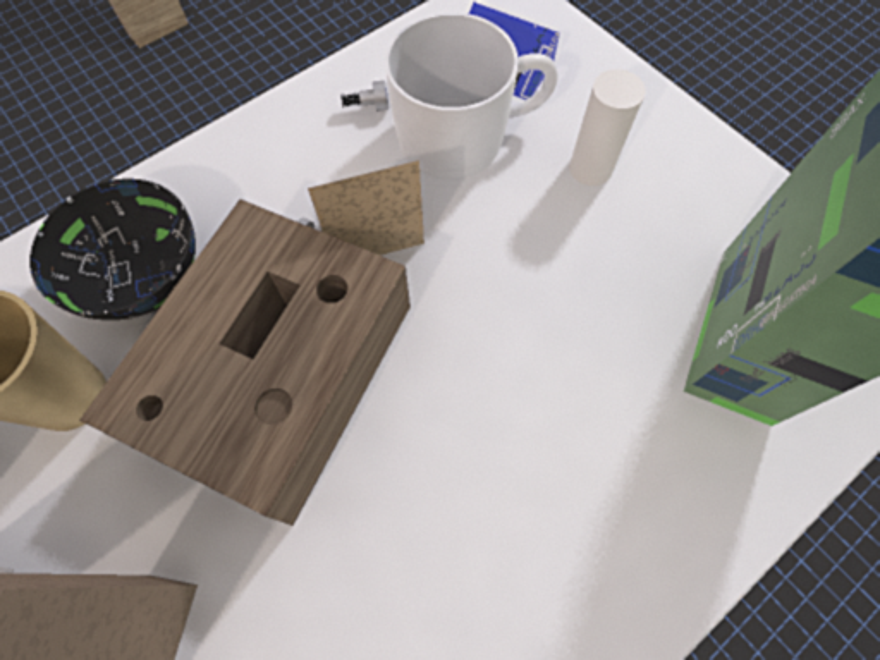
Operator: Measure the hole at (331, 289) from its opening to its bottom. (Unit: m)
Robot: 0.033m
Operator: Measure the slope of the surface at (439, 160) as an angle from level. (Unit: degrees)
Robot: 85°
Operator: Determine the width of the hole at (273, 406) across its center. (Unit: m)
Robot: 0.021m
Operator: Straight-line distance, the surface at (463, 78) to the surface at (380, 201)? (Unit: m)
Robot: 0.163m
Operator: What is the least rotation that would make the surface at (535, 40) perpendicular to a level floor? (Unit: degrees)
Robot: 60°
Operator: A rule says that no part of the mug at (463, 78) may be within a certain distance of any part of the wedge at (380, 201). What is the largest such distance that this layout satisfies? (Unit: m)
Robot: 0.025m
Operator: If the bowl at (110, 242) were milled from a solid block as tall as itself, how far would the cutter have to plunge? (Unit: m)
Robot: 0.042m
